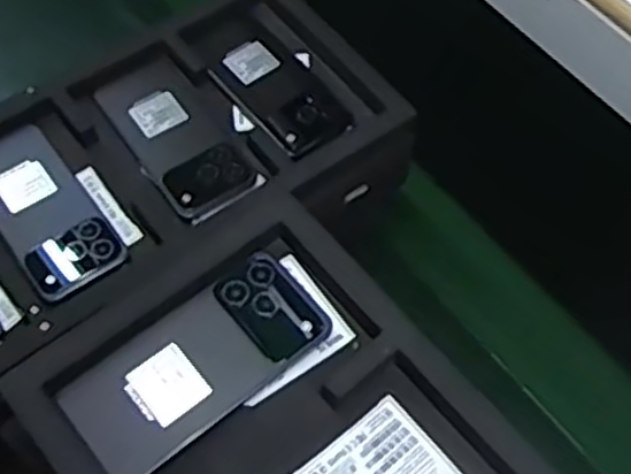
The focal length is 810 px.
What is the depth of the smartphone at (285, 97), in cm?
72.5
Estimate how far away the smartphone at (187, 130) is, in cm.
69.5
